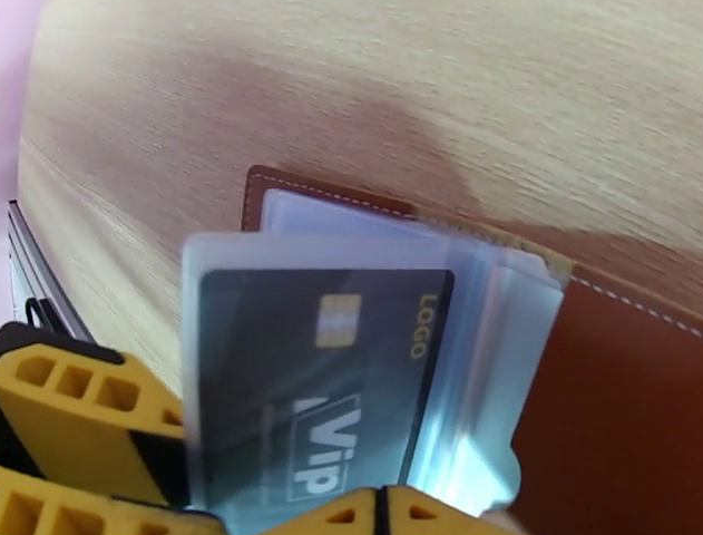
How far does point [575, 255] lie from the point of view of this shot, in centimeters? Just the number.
9.1
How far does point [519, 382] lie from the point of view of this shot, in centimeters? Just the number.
9.4
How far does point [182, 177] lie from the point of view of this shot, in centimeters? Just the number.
17.7
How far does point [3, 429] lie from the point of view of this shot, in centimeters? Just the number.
8.6
